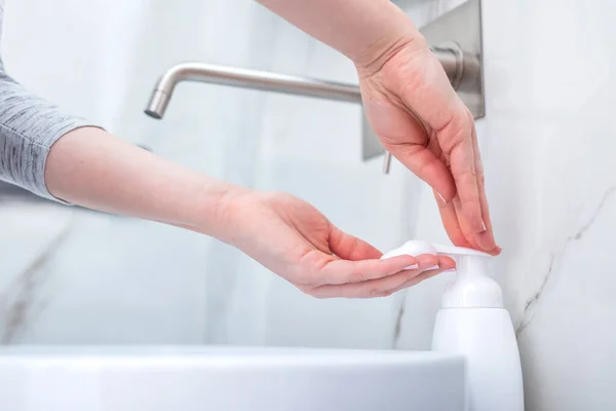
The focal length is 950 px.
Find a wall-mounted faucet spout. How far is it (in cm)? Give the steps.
Position in the image: (314, 88)
Endpoints: (154, 88), (480, 85)
Span in the image = √((480 - 154)² + (88 - 85)²) = 326 px
Real span ≈ 23.5 cm
Depth = focal length · real span / span in the image = 950 · 23.5 / 326 = 68.5 cm
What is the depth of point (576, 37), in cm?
60.4
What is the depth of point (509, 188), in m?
0.65
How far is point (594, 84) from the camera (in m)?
0.59
